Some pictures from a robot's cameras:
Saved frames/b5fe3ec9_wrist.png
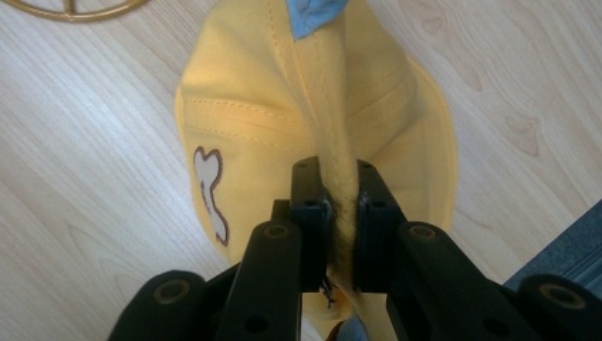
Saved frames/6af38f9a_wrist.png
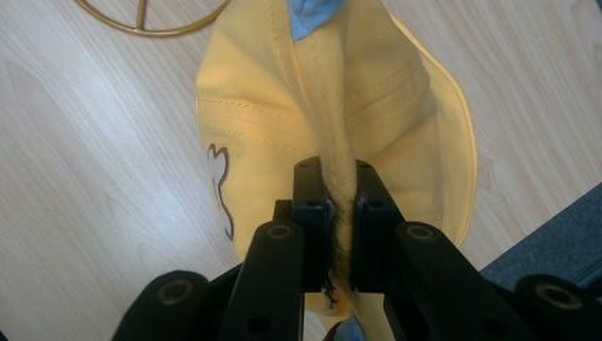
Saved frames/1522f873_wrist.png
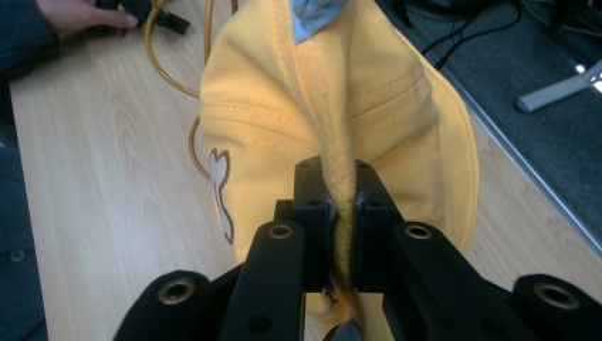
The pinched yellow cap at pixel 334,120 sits 88 mm from the camera.
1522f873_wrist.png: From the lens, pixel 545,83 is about 1351 mm away.
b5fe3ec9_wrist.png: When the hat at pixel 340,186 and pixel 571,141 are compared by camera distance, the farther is pixel 571,141.
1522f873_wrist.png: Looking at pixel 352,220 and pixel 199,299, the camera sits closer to pixel 199,299.
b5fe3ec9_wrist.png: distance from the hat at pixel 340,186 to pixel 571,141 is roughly 246 mm
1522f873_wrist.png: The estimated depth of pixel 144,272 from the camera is 343 mm.
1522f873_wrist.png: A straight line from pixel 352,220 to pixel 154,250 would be 332 mm long.
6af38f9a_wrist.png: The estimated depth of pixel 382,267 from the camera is 82 mm.
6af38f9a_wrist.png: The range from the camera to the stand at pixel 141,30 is 248 mm.
